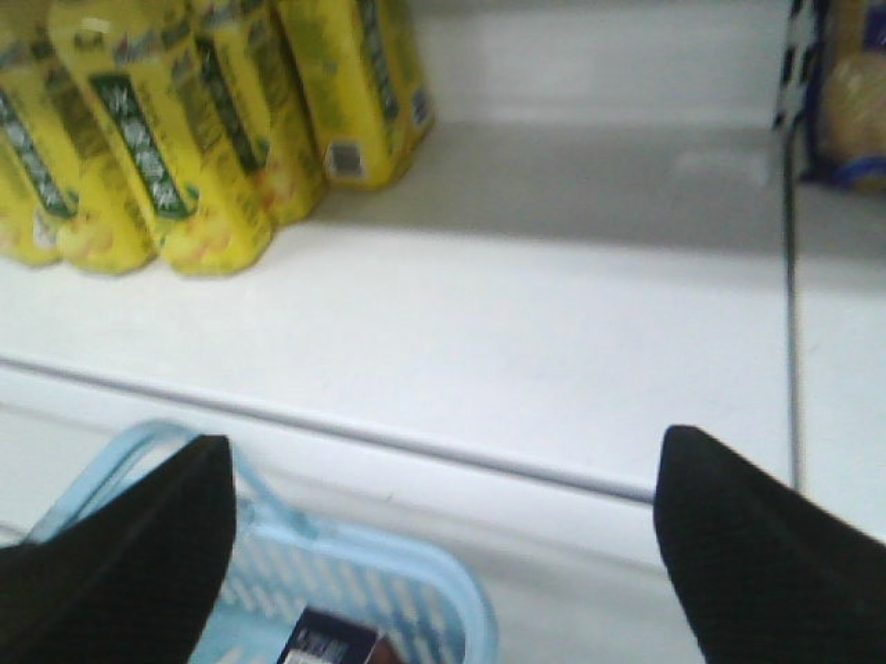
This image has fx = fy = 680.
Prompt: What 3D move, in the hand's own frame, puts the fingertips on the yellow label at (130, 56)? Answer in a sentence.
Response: Using the gripper's own axes, the move from the fingertips to the yellow label at (130, 56) is 6.0 inches left, 2.7 inches up and 10.4 inches forward.

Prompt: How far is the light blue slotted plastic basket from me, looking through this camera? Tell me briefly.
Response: 14.2 inches from the camera.

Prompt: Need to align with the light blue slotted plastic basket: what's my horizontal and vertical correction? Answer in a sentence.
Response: Move 0.8 inches left and 7.5 inches down to align with the light blue slotted plastic basket.

